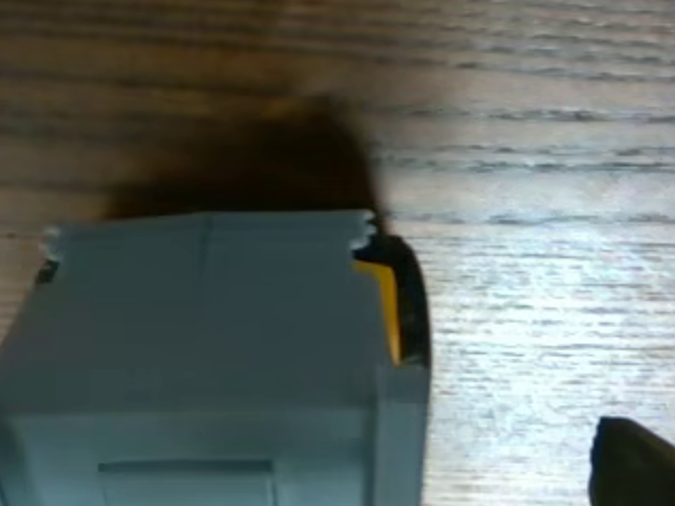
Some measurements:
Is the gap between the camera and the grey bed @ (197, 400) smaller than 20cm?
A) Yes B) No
A

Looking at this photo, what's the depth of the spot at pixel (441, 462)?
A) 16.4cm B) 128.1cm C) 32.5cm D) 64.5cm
A

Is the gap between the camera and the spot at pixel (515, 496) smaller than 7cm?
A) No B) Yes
A

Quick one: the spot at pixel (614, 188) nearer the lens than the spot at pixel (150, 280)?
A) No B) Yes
A

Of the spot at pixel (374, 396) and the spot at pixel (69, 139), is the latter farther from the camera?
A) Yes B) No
A

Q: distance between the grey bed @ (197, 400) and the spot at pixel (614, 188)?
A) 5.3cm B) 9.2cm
B

